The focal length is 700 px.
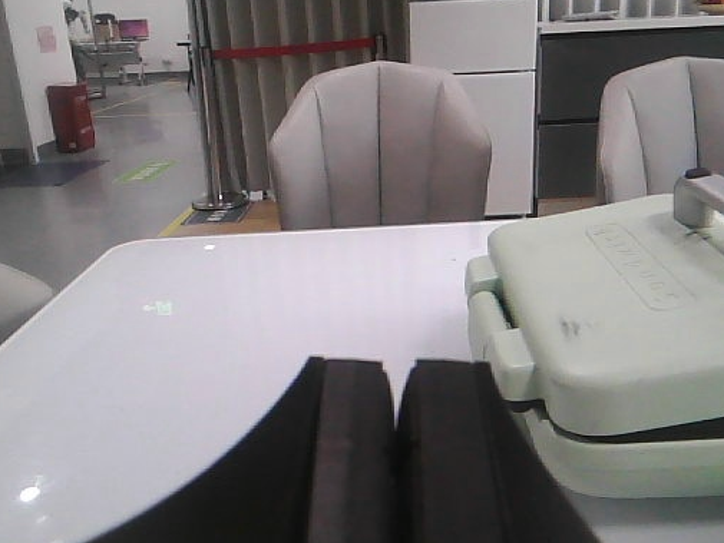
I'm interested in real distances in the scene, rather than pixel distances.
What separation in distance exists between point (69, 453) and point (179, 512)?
465 mm

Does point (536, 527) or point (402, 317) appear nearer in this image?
point (536, 527)

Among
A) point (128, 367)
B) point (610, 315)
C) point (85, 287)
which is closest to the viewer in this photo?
point (610, 315)

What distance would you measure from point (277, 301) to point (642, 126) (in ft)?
3.052

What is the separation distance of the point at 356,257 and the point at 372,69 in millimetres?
904

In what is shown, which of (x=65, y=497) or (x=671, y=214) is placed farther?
(x=671, y=214)

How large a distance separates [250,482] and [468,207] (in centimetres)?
148.8

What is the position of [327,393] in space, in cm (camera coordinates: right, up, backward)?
(-0.5, -1.8, -10.6)

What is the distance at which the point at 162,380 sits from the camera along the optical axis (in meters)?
0.581

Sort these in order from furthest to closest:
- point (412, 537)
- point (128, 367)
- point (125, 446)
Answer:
1. point (128, 367)
2. point (125, 446)
3. point (412, 537)

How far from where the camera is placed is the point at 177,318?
2.293ft

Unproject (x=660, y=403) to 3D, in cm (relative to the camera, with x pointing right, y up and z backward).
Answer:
(14.7, -6.5, -34.4)

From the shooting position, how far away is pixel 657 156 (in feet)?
4.407

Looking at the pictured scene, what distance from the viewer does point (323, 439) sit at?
9.5cm

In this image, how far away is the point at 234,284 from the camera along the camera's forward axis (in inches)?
30.60

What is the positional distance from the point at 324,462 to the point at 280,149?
1.489 m

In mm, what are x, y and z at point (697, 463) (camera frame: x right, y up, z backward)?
(170, -97, -353)

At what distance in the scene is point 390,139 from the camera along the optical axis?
1627 mm

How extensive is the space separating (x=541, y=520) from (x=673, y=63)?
1.481m

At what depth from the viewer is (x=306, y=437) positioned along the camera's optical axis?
0.092 meters

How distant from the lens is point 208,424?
1.685ft

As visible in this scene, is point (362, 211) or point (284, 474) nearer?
point (284, 474)

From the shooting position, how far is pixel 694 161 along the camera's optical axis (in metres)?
1.367
